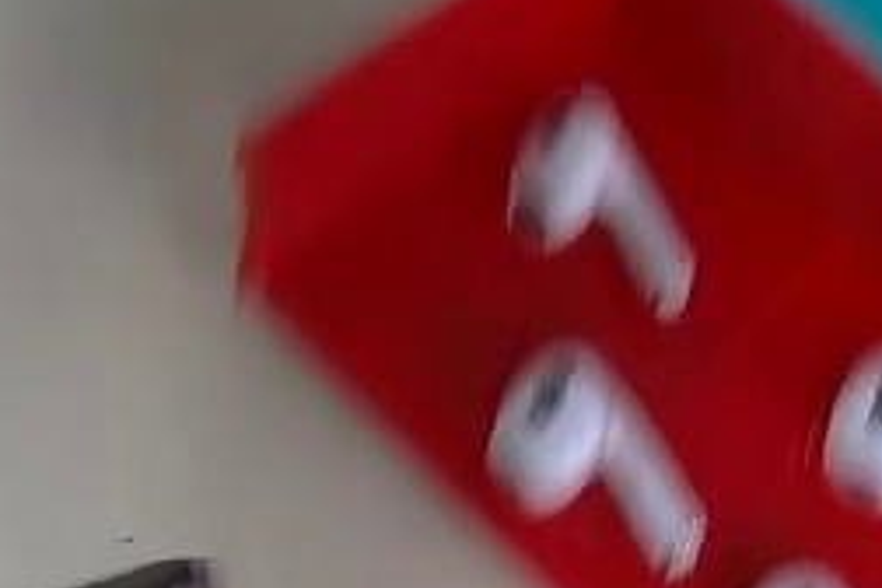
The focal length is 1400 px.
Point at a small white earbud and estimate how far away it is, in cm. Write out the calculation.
Position in the image: (568, 425)
Edges: (518, 378), (678, 578)
Span in the image = √((678 - 518)² + (578 - 378)²) = 256 px
Real span ≈ 3.8 cm
Depth = focal length × real span / span in the image = 1400 × 3.8 / 256 = 20.8 cm
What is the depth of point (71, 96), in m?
0.21
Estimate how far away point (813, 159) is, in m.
0.23
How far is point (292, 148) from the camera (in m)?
0.20
